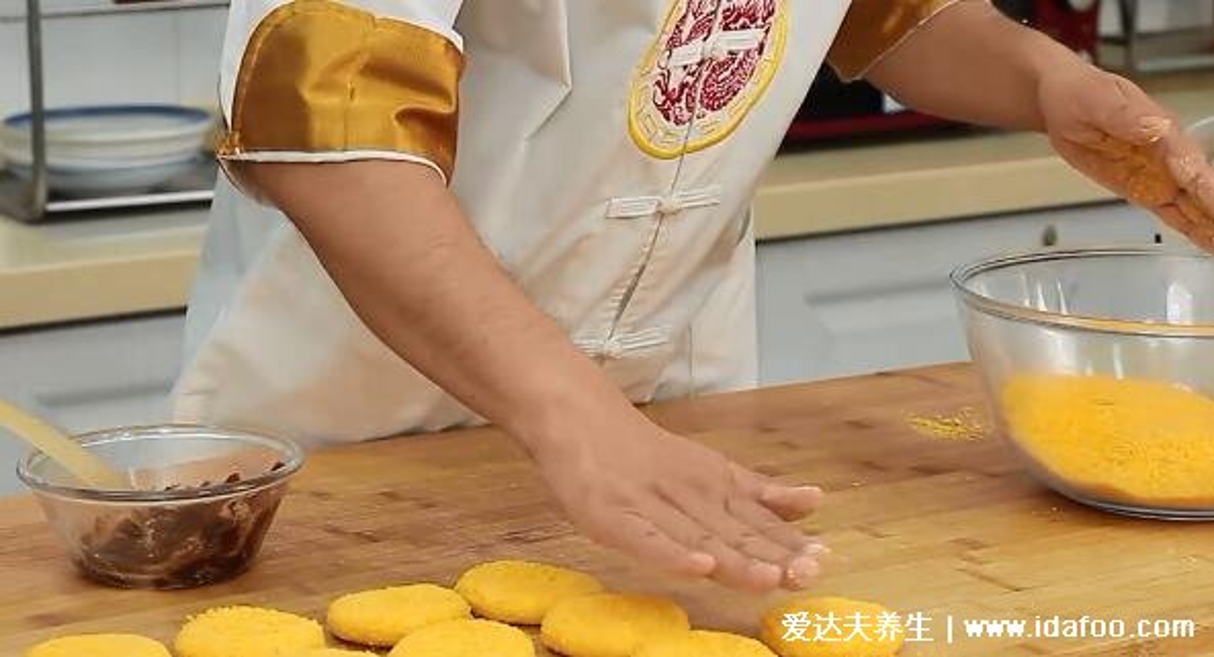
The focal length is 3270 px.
Input: Where along the depth axis is the white plate at pixel x=109, y=177, counting from the camera, in m?
Output: 2.70
Input: Where along the depth axis is the glass bowl at pixel x=168, y=504, counting from the camera, in m?
Output: 1.72
Input: Where along the depth axis is the round yellow patty at pixel x=521, y=590, counting from the camera, in m?
Output: 1.69
Input: Where along the depth axis is the surface at x=852, y=181, counting from the camera, in m?
Output: 2.88
Input: Where along the depth axis is the surface at x=150, y=310, counting from the camera, in m?
Output: 2.55
Input: Where along the depth axis is the surface at x=1120, y=482, counting from the camera, in m?
Output: 1.85
